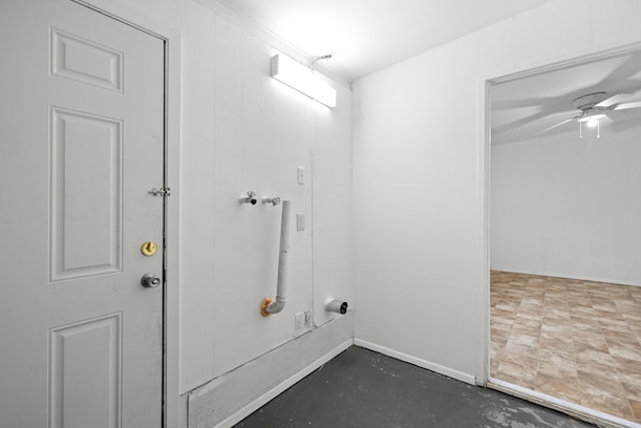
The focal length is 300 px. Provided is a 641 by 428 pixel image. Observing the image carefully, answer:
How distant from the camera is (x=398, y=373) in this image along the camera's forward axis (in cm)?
218

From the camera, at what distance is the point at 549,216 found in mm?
5194

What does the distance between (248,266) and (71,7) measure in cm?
138

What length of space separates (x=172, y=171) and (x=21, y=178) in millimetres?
515

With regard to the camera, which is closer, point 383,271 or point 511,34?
point 511,34

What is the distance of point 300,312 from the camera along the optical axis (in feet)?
7.07

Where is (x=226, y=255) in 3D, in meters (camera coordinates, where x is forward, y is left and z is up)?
(1.68, 0.52, -0.23)

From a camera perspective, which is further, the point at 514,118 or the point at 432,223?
the point at 514,118

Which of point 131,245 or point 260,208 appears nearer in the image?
point 131,245

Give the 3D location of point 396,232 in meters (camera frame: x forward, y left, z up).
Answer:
(2.42, -0.60, -0.15)

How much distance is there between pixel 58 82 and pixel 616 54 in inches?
103

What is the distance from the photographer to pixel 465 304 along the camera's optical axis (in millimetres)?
2083

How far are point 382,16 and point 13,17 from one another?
1716mm

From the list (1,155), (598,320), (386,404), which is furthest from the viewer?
(598,320)

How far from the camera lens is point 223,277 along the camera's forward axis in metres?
1.67

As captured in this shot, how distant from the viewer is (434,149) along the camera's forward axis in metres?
2.21

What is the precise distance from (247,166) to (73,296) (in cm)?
101

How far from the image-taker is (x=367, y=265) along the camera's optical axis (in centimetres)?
260

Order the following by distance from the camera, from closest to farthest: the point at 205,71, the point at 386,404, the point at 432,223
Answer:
the point at 205,71 < the point at 386,404 < the point at 432,223

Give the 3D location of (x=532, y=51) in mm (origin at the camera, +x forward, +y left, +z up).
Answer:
(1817, -1267, 970)

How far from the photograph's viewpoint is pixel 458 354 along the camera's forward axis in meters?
2.10

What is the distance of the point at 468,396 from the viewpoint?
1.92 metres

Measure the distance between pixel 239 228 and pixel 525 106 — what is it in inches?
150
